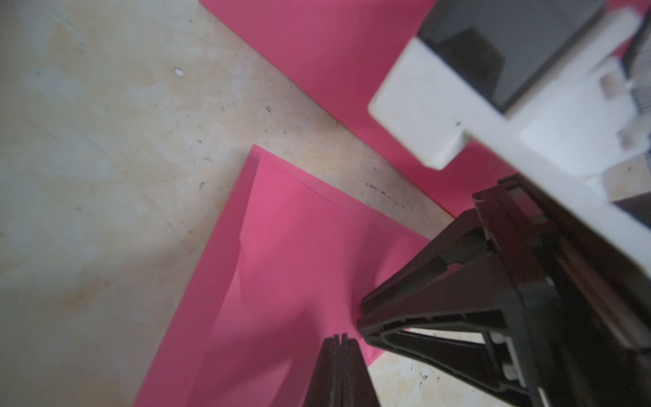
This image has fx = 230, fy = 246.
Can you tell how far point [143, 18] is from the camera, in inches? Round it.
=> 4 in
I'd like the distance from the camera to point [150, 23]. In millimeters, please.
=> 110 mm
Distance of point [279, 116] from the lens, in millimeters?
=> 130 mm
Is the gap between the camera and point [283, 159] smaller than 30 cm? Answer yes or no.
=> yes
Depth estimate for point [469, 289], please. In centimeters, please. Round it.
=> 8 cm
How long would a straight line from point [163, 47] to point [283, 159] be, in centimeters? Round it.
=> 7 cm
